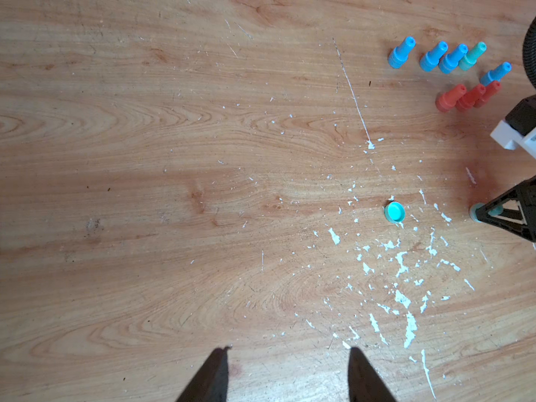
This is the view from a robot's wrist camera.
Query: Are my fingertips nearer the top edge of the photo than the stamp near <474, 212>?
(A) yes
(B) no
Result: (B) no
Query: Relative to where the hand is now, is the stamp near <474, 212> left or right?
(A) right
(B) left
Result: (A) right
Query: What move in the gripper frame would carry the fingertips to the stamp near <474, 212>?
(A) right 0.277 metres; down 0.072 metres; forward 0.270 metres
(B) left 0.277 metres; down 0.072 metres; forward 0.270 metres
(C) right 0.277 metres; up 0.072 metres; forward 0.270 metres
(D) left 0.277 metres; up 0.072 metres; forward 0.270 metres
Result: (A) right 0.277 metres; down 0.072 metres; forward 0.270 metres
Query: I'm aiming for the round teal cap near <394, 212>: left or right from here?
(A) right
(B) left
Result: (A) right
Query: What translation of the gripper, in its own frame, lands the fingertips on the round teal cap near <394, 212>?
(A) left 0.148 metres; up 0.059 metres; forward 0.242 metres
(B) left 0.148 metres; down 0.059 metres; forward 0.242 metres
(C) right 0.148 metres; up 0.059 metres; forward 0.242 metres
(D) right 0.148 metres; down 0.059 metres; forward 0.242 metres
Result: (D) right 0.148 metres; down 0.059 metres; forward 0.242 metres
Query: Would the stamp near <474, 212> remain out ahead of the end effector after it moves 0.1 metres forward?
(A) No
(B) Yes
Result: (B) Yes
